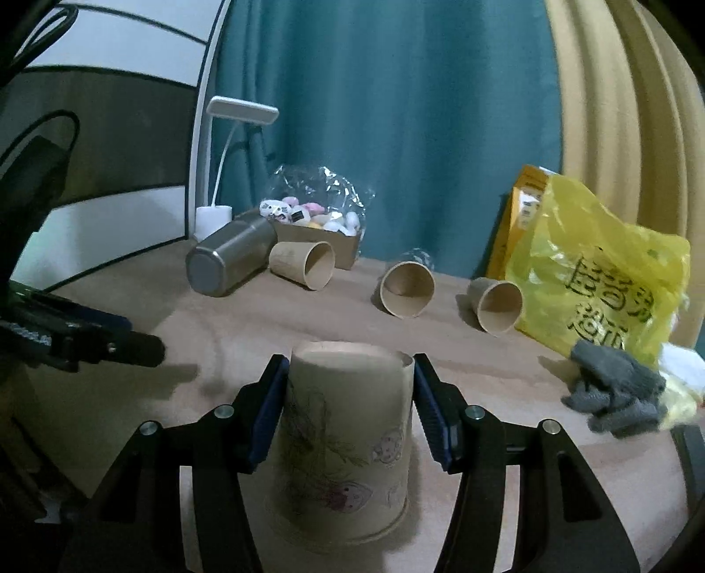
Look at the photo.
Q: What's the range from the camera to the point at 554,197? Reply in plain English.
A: In camera coordinates, the point at 554,197 has a depth of 31.4 centimetres.
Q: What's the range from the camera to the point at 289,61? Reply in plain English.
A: In camera coordinates, the point at 289,61 has a depth of 47.0 centimetres.
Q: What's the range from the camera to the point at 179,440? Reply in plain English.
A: In camera coordinates, the point at 179,440 has a depth of 6.4 centimetres.
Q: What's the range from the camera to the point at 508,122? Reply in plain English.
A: In camera coordinates, the point at 508,122 has a depth of 41.6 centimetres.
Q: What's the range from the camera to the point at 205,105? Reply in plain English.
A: In camera coordinates, the point at 205,105 has a depth of 47.6 centimetres.
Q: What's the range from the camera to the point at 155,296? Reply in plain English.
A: In camera coordinates, the point at 155,296 has a depth of 30.4 centimetres.
